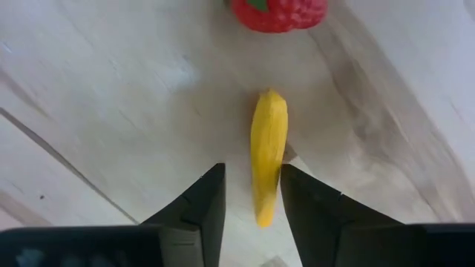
| gripper aim correction toward the red strawberry | Right: 3 mm, up: 65 mm. |
